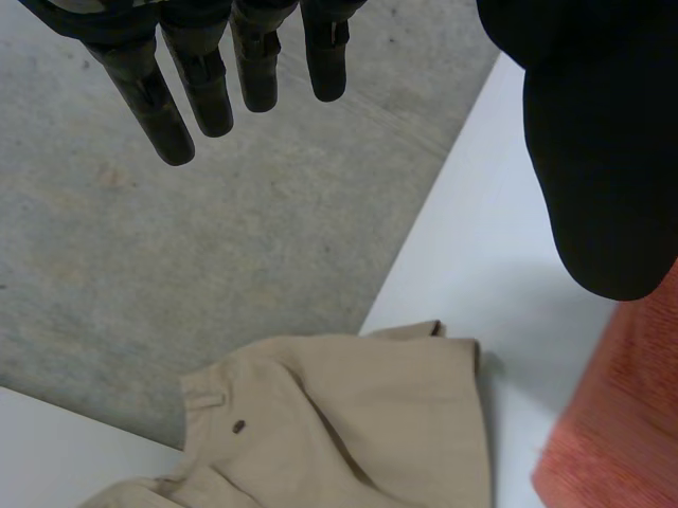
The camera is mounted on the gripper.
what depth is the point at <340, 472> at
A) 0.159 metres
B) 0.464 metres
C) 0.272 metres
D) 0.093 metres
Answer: C
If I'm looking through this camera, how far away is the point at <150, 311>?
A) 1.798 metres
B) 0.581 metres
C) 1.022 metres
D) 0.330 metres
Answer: B
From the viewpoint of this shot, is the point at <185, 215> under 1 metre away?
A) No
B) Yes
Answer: B
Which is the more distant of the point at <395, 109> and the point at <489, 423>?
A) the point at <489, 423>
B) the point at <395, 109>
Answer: B
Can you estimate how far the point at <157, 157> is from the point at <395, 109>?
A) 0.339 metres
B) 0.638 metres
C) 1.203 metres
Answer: A
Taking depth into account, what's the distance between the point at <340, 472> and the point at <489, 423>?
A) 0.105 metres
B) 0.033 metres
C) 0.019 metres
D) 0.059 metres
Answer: A
